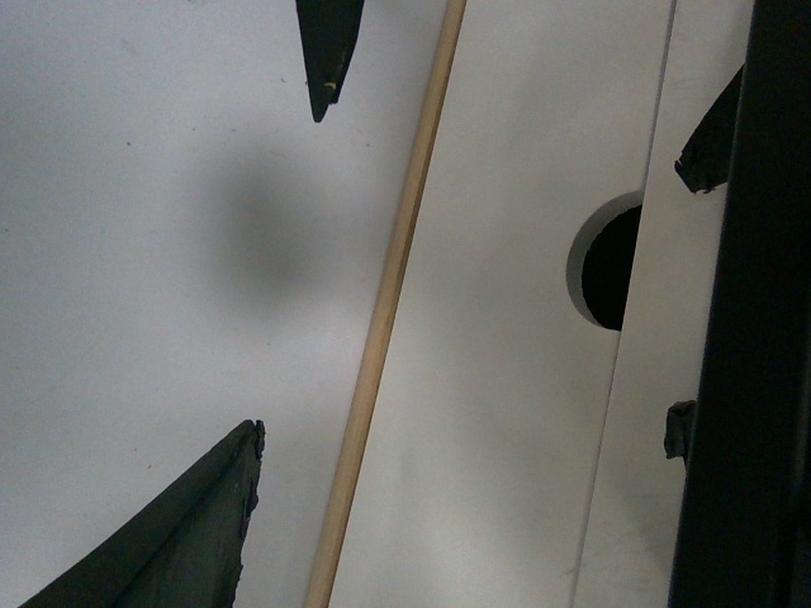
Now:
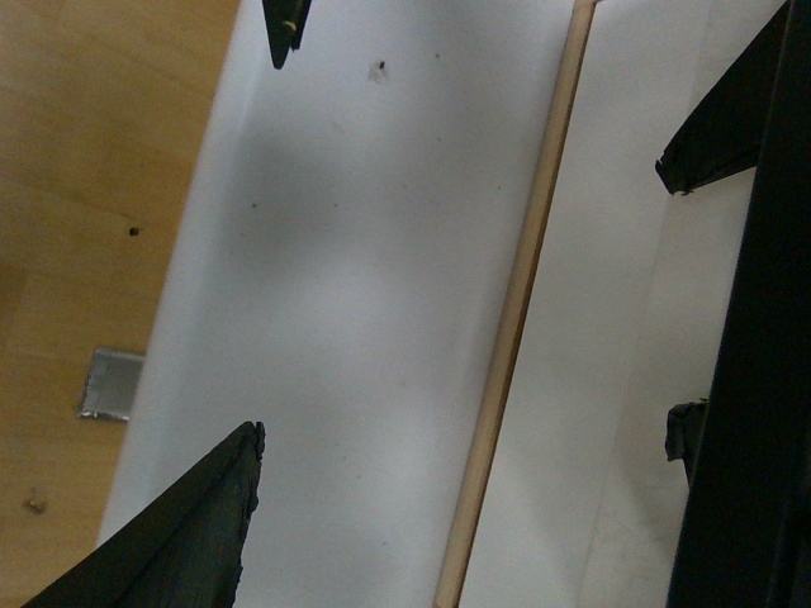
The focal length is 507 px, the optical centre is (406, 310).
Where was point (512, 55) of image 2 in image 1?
out of view
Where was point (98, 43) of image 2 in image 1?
out of view
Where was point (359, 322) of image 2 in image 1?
[170, 288]
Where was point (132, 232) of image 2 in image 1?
hidden
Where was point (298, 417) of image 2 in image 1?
[79, 404]
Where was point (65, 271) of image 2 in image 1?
out of view
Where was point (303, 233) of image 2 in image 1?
[84, 173]
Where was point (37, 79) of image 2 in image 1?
out of view
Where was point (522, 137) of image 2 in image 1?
[391, 87]
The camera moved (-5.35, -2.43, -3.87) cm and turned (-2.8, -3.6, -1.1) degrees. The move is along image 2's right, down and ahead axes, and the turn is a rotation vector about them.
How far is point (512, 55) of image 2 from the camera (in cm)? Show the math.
Same point in image 1: out of view, so can't triangulate
Estimated depth ~ 26.8 cm
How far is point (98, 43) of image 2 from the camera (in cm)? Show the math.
Same point in image 1: out of view, so can't triangulate
Estimated depth ~ 79.2 cm
